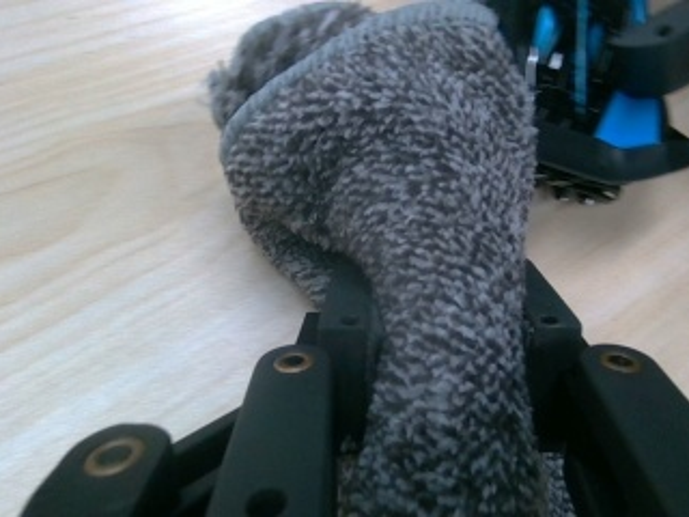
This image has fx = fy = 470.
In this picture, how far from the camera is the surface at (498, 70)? 3.1 inches
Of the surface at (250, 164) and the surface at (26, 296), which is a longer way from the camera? the surface at (26, 296)
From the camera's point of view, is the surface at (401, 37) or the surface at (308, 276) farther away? the surface at (308, 276)
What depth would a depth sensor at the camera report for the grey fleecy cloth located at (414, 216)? 2.9 inches
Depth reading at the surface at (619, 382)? 2.4 inches
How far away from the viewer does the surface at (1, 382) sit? 4.2 inches
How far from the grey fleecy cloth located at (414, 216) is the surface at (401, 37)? 1.1 inches
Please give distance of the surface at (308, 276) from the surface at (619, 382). 2.3 inches
